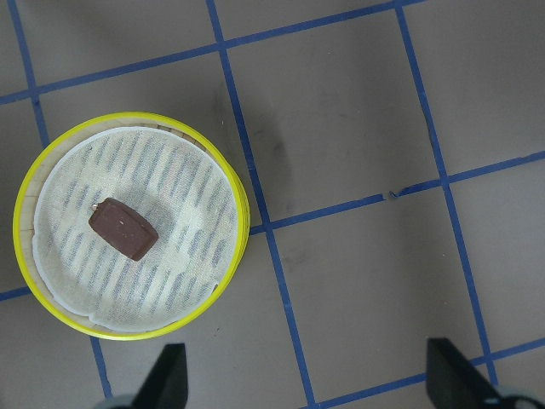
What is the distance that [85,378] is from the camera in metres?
0.489

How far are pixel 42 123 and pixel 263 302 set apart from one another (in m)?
0.357

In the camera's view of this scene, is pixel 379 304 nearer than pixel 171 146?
No

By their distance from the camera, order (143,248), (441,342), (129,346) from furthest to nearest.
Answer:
(129,346), (143,248), (441,342)

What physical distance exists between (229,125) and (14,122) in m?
0.267

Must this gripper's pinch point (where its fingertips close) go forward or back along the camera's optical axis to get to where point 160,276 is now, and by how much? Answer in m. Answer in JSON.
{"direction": "forward", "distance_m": 0.249}

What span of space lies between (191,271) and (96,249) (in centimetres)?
10.0

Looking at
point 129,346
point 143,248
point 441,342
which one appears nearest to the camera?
point 441,342

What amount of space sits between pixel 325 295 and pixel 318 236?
7.5cm

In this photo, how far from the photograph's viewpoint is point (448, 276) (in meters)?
0.509

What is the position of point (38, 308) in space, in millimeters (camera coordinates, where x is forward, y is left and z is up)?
(487, 297, -133)

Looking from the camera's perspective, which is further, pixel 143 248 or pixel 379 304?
pixel 379 304

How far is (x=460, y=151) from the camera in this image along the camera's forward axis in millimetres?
510

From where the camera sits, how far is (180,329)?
0.494m

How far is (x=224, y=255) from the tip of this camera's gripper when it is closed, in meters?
0.258

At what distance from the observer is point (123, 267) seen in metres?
0.408

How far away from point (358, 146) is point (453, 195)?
0.139 m

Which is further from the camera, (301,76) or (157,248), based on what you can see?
(301,76)

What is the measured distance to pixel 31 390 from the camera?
486mm

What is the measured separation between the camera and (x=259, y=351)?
49.8cm

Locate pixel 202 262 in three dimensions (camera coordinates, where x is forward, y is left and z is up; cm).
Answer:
(40.9, 7.8, -6.3)

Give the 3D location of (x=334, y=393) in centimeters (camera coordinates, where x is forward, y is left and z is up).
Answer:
(50.2, -7.2, -24.4)

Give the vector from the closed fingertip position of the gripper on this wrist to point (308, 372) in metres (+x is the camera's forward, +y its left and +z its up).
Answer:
(0.341, -0.029, -0.157)

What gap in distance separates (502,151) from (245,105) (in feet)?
1.114

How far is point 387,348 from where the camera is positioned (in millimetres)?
505

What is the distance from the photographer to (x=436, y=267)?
1.668 ft

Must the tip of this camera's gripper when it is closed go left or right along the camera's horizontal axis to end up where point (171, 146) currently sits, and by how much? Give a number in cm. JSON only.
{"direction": "left", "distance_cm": 12.1}
